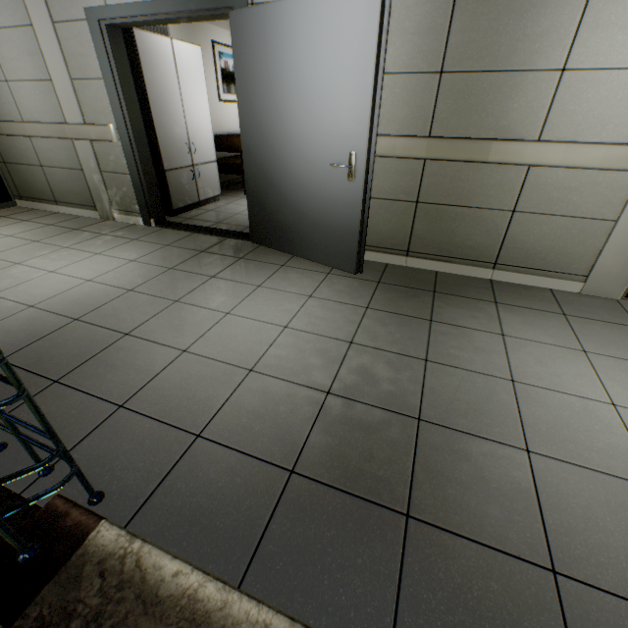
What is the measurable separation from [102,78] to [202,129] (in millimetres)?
1506

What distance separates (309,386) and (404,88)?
251cm

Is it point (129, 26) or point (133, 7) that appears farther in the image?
point (129, 26)

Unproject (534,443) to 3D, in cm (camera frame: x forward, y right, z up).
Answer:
(153, 107, -63)

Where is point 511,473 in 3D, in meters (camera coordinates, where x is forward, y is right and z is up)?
(1.40, 0.88, -0.71)

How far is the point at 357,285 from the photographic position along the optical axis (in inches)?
115

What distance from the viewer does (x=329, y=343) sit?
2.16 meters

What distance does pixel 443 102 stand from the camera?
8.31ft

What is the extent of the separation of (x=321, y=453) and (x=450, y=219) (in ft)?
8.11

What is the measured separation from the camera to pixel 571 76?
221cm

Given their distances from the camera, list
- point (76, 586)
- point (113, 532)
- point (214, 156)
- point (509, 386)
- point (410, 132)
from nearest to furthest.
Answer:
point (76, 586)
point (113, 532)
point (509, 386)
point (410, 132)
point (214, 156)

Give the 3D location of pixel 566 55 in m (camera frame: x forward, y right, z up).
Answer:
(2.17, 1.74, 1.79)

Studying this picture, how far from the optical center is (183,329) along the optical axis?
2285 millimetres

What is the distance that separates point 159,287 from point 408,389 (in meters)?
2.29

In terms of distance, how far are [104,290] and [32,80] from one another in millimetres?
3251

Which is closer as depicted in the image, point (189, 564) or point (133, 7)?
point (189, 564)

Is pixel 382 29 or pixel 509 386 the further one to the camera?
pixel 382 29

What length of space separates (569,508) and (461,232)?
2.33 metres

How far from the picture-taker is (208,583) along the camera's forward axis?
0.92 m

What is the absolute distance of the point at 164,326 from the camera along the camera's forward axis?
2312 mm

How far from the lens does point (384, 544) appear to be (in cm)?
116

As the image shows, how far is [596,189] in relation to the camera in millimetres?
2467

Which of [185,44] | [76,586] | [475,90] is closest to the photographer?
[76,586]
